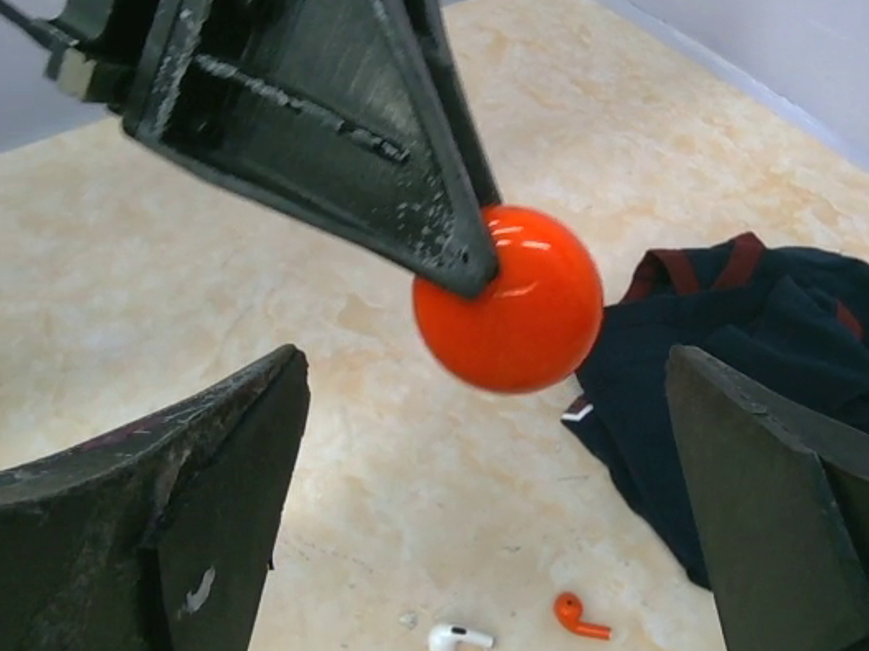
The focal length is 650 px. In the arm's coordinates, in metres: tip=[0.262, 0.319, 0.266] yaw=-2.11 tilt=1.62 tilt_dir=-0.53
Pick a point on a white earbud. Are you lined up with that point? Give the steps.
White earbud: at (446, 636)
Where the gripper would land if lowered vertically: (462, 633)
Gap right in the image ≈ -0.008 m
Gap up in the image ≈ -0.002 m
Image right, in the arm's axes = (cos(yaw), sin(yaw)) = (cos(-2.11), sin(-2.11)) = (-0.513, -0.858)
Image up, in the arm's axes = (-sin(yaw), cos(yaw)) = (0.858, -0.513)
Move = gap right · image right + gap up · image up = -0.008 · (-0.513, -0.858) + (-0.002) · (0.858, -0.513) = (0.002, 0.008) m
Goal = tip + move = (0.262, 0.319) + (0.002, 0.008) = (0.264, 0.327) m
Distance to move = √(0.002² + 0.008²) = 0.008 m
Lined up (within 0.02 m)? 0.008 < 0.02, so yes
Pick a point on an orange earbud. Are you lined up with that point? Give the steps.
Orange earbud: at (567, 605)
Where the gripper would land if lowered vertically: (462, 633)
Gap right in the image ≈ 0.054 m
Gap up in the image ≈ 0.015 m
Image right, in the arm's axes = (cos(yaw), sin(yaw)) = (cos(-2.11), sin(-2.11)) = (-0.513, -0.858)
Image up, in the arm's axes = (-sin(yaw), cos(yaw)) = (0.858, -0.513)
Move = gap right · image right + gap up · image up = 0.054 · (-0.513, -0.858) + 0.015 · (0.858, -0.513) = (-0.015, -0.054) m
Goal = tip + move = (0.262, 0.319) + (-0.015, -0.054) = (0.247, 0.265) m
Distance to move = √((-0.015)² + (-0.054)²) = 0.056 m
Lined up (within 0.02 m)? 0.056 ≥ 0.02, so no
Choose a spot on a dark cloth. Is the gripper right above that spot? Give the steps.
Dark cloth: at (805, 319)
Where the gripper would land if lowered vertically: (462, 633)
Gap right in the image ≈ 0.195 m
Gap up in the image ≈ 0.154 m
Image right, in the arm's axes = (cos(yaw), sin(yaw)) = (cos(-2.11), sin(-2.11)) = (-0.513, -0.858)
Image up, in the arm's axes = (-sin(yaw), cos(yaw)) = (0.858, -0.513)
Move = gap right · image right + gap up · image up = 0.195 · (-0.513, -0.858) + 0.154 · (0.858, -0.513) = (0.032, -0.246) m
Goal = tip + move = (0.262, 0.319) + (0.032, -0.246) = (0.294, 0.073) m
Distance to move = √(0.032² + (-0.246)²) = 0.248 m
Lined up (within 0.02 m)? 0.248 ≥ 0.02, so no
